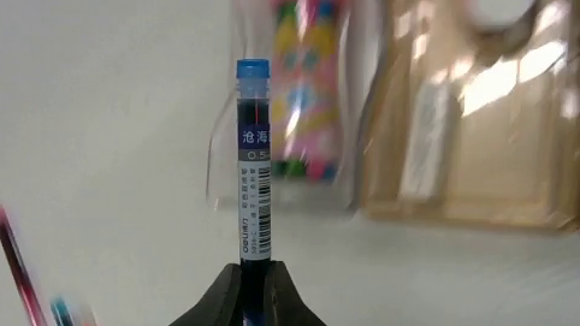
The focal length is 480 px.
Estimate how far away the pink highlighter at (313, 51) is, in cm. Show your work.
Real size ≈ 3.1 cm
Edges: (275, 50), (338, 52)
Size in pixels = √((338 - 275)² + (52 - 50)²) = 63 px
Depth = focal length · real size / size in pixels = 480 · 3.1 / 63 = 23.6 cm
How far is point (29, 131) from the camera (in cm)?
37.2
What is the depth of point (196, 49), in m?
0.30
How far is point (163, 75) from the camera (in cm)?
31.4
